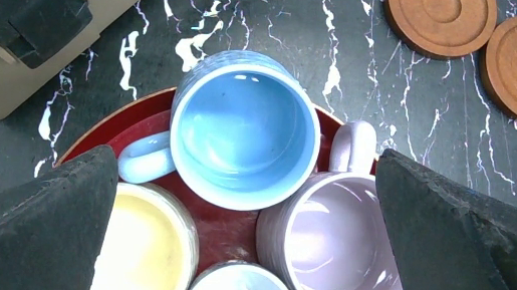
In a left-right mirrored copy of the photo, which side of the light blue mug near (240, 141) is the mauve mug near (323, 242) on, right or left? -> left
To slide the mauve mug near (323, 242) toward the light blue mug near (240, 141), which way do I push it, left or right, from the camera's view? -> left
